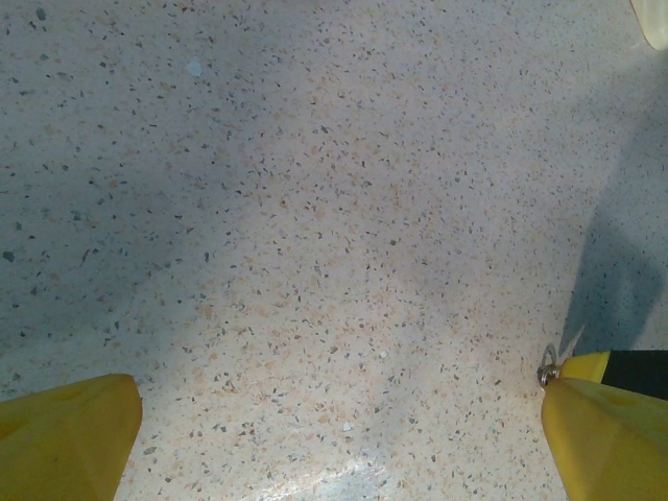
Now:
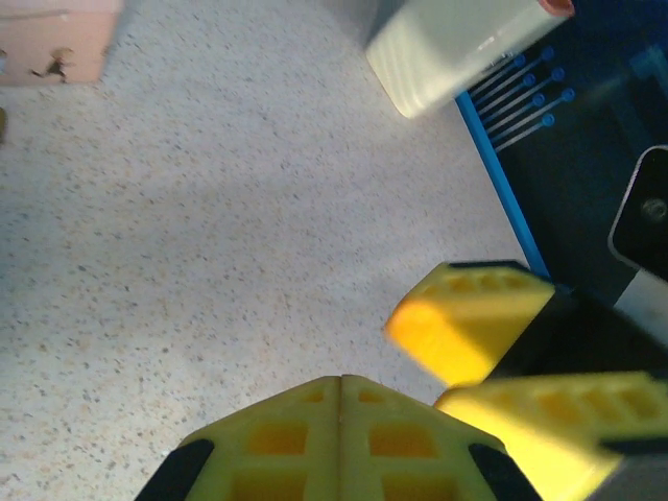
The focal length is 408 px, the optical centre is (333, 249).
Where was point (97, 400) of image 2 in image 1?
[327, 276]
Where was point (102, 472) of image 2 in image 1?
[325, 354]
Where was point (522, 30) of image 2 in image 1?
out of view
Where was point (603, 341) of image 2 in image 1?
moved
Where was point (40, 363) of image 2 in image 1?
[280, 220]
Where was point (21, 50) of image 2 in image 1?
out of view
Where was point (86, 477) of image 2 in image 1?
[310, 354]
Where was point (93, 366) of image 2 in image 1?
[326, 239]
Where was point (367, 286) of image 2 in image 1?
[594, 234]
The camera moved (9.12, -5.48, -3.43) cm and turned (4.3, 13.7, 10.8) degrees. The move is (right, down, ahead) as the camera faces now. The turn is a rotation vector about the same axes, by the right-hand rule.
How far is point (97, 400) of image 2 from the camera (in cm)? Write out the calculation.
Match in image 1: (327, 276)
Lens distortion: small
With the camera's turn undone = (327, 276) rotated by (-4.3, -13.7, -10.8) degrees = (236, 318)
Disparity in x = 236 - 97 = 139 px
Pixels from centre = 236 - 333 = -97 px
Depth = (focal length · move right - pixels from centre · move ahead) / disparity = (408 · 9.12 - (-97) · (-3.43)) / 139 = (3720.96 - 332.71) / 139 = 3388.25 / 139 = 24.4 cm
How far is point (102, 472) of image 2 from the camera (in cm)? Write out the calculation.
Match in image 1: (325, 354)
Lens distortion: small
With the camera's turn undone = (325, 354) rotated by (-4.3, -13.7, -10.8) degrees = (249, 400)
Disparity in x = 249 - 102 = 147 px
Pixels from centre = 249 - 333 = -84 px
Depth = (focal length · move right - pixels from centre · move ahead) / disparity = (408 · 9.12 - (-84) · (-3.43)) / 147 = (3720.96 - 288.12) / 147 = 3432.84 / 147 = 23.4 cm
